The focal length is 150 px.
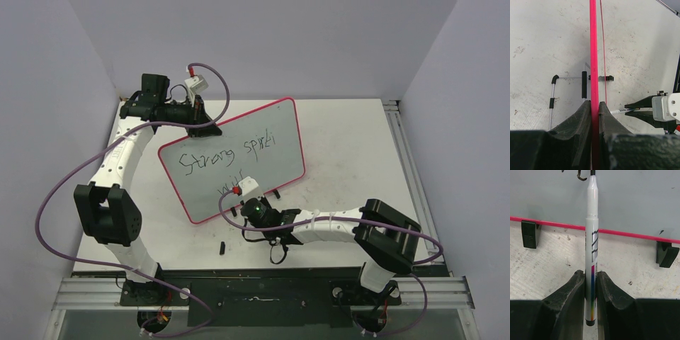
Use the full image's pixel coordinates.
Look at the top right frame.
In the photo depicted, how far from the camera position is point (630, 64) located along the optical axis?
1.680ft

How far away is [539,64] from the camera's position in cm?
40.9

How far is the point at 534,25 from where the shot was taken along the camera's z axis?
43.7cm

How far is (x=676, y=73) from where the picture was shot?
574 millimetres

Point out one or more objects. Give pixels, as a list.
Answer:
- thin wire stand [552,101]

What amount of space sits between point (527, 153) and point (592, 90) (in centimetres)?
9.3

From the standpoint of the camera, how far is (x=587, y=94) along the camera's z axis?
0.428m

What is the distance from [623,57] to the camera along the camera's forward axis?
0.509 m

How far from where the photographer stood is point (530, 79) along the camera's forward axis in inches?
15.39

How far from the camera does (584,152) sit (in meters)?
0.076

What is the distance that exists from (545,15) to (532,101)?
0.256 meters

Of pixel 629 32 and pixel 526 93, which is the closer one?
pixel 526 93

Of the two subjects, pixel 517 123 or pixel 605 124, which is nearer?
pixel 605 124

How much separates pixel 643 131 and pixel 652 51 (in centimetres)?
29.4

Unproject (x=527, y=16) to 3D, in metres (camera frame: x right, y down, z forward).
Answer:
(-0.189, -0.194, 0.438)

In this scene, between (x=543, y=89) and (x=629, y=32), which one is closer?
(x=543, y=89)

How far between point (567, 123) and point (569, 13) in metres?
0.474

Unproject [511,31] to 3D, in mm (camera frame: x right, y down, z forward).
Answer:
(-219, -141, 410)
